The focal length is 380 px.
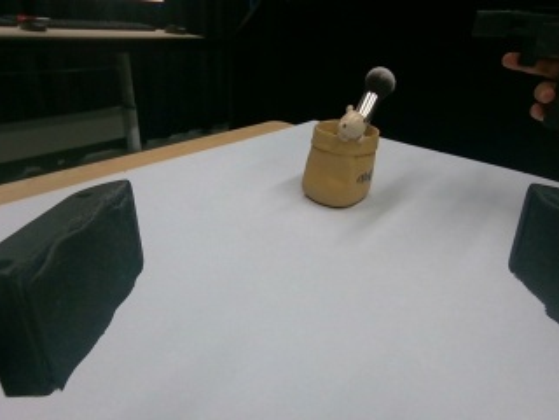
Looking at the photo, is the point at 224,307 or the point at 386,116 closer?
the point at 224,307

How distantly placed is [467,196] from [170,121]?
7.312ft

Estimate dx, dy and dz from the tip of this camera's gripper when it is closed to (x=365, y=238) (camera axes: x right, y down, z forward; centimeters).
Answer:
(6.6, 2.1, 24.1)

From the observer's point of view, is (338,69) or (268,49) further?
(268,49)

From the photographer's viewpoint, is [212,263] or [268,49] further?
[268,49]

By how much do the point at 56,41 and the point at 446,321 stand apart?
3.885ft

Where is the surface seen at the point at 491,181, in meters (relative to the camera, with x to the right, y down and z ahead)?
(0.297, -0.040, 0.513)

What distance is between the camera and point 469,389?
0.209 metres

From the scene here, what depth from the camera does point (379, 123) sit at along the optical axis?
1060 mm

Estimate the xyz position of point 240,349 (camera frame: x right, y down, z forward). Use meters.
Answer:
(-0.023, 0.084, 0.229)

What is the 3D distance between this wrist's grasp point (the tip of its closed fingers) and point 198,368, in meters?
0.147

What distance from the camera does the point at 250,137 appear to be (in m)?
0.670

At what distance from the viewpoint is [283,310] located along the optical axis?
0.262 meters

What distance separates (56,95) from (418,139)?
1518 millimetres

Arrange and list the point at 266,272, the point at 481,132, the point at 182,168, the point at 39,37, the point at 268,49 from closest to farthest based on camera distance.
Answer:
the point at 266,272, the point at 182,168, the point at 481,132, the point at 39,37, the point at 268,49

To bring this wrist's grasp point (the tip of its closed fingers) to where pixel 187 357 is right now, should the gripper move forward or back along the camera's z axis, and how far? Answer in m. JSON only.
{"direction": "forward", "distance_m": 0.111}

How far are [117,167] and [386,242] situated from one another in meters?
0.361

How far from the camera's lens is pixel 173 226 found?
35.4 cm

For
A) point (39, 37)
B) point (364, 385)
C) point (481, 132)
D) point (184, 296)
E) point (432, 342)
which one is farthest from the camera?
point (39, 37)

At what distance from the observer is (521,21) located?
36.6 cm

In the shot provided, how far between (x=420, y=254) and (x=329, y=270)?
90 millimetres

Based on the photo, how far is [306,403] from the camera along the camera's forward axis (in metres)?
0.198

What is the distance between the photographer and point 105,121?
1.802 metres

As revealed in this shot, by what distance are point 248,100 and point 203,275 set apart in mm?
1277

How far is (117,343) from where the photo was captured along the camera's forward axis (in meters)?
0.229

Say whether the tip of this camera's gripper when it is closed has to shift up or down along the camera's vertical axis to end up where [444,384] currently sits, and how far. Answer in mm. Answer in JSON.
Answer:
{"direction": "down", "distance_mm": 93}

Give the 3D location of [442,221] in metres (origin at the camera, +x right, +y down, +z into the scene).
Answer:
(0.174, 0.012, 0.394)
